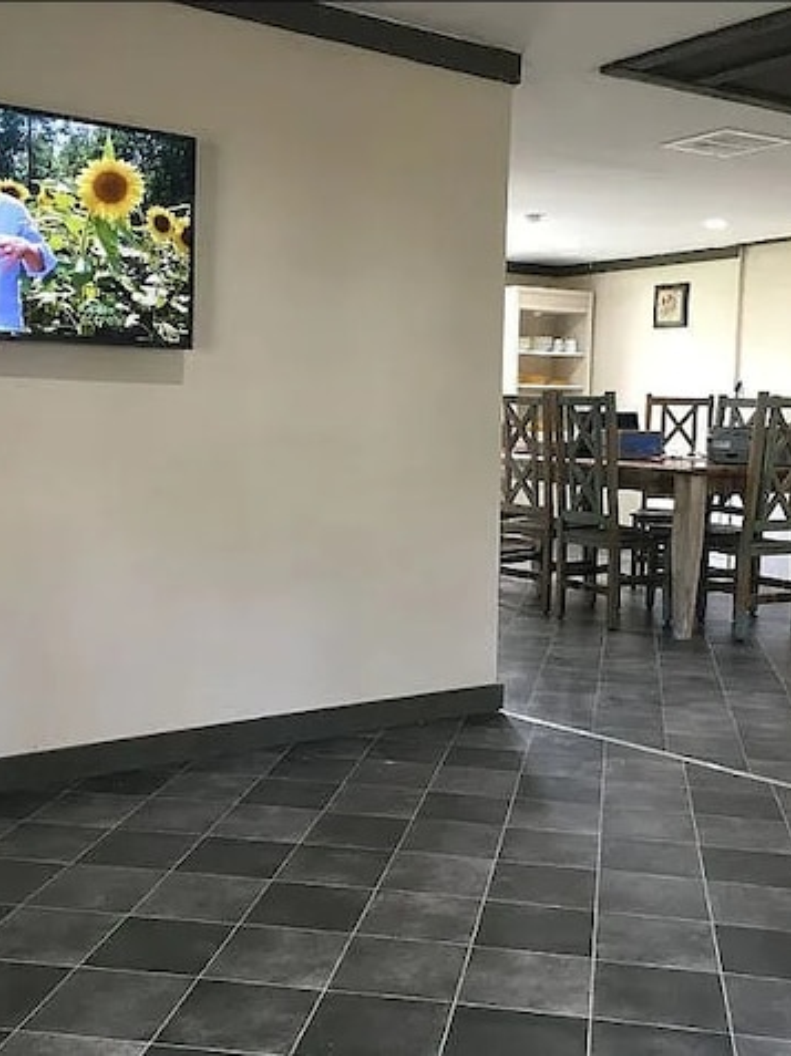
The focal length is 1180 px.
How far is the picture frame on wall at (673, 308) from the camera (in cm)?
870.3
